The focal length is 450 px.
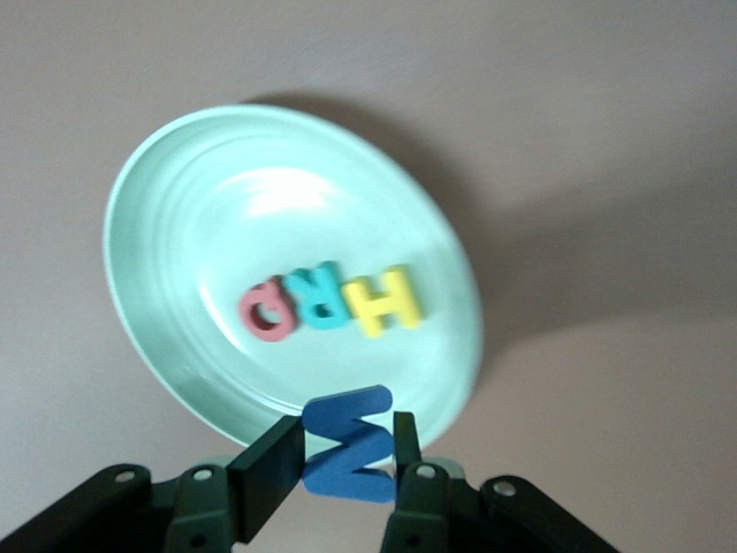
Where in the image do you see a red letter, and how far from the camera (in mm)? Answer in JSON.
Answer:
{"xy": [270, 311], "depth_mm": 246}

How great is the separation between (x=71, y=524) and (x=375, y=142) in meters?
0.165

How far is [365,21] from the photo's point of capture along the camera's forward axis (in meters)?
0.176

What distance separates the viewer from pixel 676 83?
157 millimetres

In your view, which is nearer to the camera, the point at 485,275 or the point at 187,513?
the point at 187,513

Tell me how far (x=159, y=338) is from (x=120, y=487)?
0.174m

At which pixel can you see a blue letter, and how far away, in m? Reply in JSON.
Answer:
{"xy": [350, 434], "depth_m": 0.145}

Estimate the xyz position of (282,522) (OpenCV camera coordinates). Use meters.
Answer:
(-0.069, 0.186, 0.342)

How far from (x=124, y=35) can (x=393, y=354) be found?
202 millimetres

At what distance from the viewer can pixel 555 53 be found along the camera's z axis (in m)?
0.163

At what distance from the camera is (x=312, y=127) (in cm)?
17.1

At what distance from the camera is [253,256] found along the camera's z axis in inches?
9.32

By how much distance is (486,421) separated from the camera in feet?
0.801

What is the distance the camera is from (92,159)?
0.244 metres

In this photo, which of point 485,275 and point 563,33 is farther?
point 485,275

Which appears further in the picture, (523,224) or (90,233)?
(90,233)

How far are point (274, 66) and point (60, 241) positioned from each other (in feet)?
0.616

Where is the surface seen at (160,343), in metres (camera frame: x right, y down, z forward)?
(-0.126, 0.037, 0.266)

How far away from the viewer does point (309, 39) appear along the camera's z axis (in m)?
0.185
